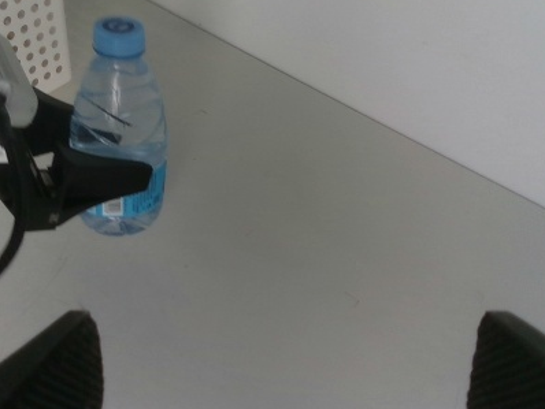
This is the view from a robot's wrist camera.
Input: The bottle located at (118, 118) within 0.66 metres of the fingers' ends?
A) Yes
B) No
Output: A
